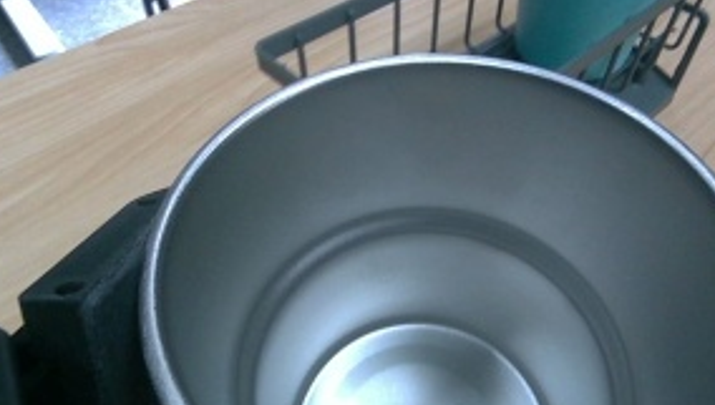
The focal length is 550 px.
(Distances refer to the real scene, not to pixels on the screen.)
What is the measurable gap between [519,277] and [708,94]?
1.039ft

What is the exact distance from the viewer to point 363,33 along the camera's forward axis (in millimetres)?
387

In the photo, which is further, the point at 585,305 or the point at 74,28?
the point at 74,28

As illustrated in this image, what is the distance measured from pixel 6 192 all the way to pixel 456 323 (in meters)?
0.291

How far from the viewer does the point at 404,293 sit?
108 mm

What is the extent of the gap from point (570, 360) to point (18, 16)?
5.698 feet

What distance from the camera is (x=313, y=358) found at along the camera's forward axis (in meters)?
0.105

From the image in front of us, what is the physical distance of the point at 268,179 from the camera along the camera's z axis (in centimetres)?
8.5

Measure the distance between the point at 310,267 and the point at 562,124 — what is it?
1.92 inches

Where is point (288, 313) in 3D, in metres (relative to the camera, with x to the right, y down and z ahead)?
(-0.012, 0.020, 0.097)

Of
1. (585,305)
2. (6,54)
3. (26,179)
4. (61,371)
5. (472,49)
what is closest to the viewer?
(61,371)

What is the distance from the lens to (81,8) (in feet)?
5.068

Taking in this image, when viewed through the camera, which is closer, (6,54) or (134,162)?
(134,162)

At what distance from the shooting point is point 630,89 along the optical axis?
0.316 metres

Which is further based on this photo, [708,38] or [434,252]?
[708,38]

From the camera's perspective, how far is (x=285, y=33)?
0.217 m

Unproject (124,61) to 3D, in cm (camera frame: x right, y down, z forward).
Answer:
(-15.9, -9.7, 37.8)

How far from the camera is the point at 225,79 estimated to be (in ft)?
1.190

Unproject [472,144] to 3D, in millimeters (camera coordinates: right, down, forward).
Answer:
(19, -10, 91)

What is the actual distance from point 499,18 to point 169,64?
0.760ft

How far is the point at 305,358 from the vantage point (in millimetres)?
103

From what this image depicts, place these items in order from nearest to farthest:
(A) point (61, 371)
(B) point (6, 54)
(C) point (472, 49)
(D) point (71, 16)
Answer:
(A) point (61, 371), (C) point (472, 49), (B) point (6, 54), (D) point (71, 16)
